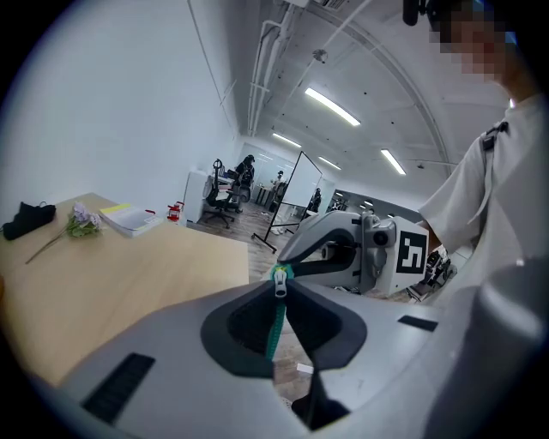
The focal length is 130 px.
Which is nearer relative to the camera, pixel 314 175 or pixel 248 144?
pixel 314 175

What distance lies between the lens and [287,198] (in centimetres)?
216.7

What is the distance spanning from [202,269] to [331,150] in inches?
244.82

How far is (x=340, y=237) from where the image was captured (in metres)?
0.143

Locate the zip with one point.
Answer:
(275, 320)

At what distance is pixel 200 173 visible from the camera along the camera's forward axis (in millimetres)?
1834

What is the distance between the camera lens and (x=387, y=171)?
390.7cm

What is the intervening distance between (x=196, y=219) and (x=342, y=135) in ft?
16.825

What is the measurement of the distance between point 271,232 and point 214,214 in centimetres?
131.9

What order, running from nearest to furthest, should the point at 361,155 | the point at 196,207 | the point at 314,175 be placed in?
the point at 196,207 < the point at 314,175 < the point at 361,155

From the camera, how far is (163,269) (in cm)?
29.2

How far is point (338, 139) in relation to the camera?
4.302 metres

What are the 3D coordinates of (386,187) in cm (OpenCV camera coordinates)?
(404.6, -113.0, 393.7)

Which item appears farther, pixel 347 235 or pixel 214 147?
pixel 214 147

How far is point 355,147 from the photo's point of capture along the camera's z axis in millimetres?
4241

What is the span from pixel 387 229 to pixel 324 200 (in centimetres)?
591.0

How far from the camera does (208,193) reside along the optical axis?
90.28 inches

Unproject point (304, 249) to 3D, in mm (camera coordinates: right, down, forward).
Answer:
(26, 31, 126)
